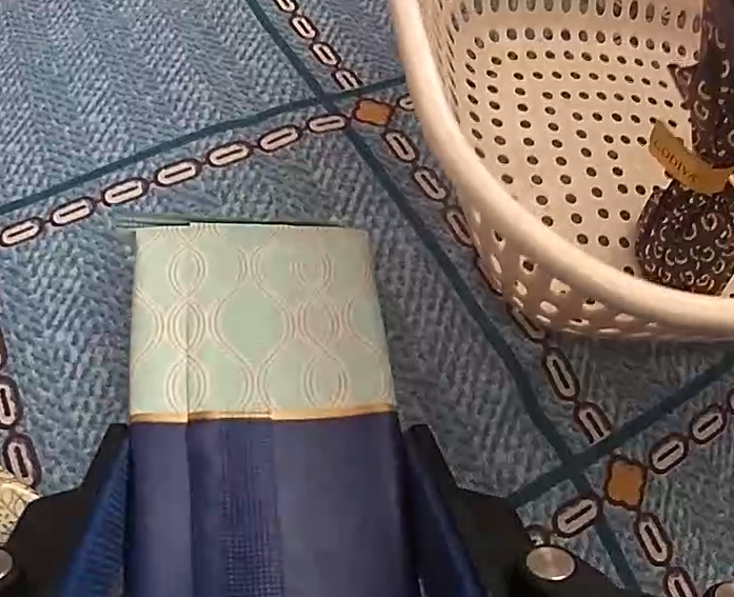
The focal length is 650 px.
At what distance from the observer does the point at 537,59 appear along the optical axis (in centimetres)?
20.1

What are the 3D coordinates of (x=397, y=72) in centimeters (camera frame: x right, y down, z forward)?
(1.1, -7.4, 20.4)

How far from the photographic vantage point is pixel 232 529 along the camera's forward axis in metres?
0.101

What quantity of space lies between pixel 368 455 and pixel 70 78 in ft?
0.523

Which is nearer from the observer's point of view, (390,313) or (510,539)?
(510,539)

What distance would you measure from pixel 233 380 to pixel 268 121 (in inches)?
3.78

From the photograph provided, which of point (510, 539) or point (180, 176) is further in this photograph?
point (180, 176)

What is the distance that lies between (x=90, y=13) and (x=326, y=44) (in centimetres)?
9.1

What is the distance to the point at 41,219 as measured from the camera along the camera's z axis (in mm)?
161

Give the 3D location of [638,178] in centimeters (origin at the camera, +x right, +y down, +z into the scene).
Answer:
(8.4, -3.5, 18.3)

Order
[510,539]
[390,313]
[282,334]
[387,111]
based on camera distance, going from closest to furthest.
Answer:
[510,539] → [282,334] → [390,313] → [387,111]

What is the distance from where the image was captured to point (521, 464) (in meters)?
0.141

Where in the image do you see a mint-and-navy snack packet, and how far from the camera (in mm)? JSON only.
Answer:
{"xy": [271, 463], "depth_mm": 109}

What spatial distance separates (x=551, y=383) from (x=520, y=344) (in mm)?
12

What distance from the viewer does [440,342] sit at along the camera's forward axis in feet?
0.508

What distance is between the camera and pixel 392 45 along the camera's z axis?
0.691ft

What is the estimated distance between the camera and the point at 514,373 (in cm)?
15.2

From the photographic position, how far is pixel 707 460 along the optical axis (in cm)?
14.6
